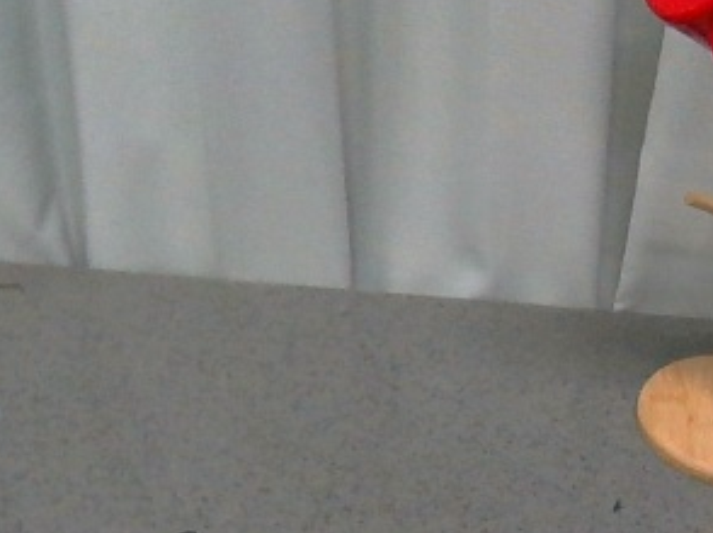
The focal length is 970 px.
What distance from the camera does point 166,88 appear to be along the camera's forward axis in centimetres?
70.6

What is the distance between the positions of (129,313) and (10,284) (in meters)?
0.103

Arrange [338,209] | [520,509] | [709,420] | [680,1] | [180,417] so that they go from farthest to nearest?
[338,209] > [180,417] > [709,420] > [520,509] > [680,1]

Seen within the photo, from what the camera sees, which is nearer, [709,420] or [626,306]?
[709,420]

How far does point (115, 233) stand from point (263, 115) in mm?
159

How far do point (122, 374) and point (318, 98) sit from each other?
223mm

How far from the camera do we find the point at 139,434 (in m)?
0.588

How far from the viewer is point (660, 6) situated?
42.4 centimetres

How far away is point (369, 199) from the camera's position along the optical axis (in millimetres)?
719

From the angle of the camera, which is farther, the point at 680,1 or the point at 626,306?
the point at 626,306

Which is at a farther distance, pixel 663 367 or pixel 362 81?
pixel 362 81

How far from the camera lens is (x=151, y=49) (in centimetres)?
69.6

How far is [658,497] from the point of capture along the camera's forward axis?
0.513 metres

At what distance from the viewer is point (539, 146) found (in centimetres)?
65.9

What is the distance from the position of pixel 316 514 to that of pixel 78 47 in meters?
0.372

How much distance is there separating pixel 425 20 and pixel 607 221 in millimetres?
185

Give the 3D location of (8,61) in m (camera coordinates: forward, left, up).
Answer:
(0.730, 0.233, 0.136)

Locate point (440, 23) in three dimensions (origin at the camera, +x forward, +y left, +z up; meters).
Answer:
(0.645, -0.056, 0.155)

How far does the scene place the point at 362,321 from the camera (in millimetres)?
698

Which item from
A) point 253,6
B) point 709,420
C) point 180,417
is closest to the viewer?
point 709,420

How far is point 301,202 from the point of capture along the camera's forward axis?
0.719m

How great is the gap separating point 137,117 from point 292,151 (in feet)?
0.363

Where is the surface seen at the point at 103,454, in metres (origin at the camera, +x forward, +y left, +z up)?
(0.573, 0.143, -0.108)
